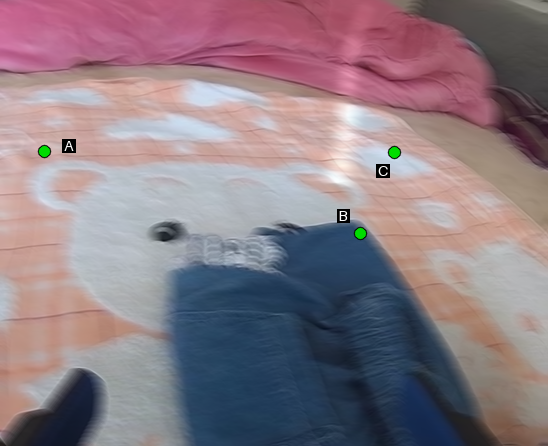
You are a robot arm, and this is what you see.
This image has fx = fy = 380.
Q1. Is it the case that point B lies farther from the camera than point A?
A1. no

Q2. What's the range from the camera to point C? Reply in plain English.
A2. About 591 mm from the camera.

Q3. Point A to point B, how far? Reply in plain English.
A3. Around 373 mm.

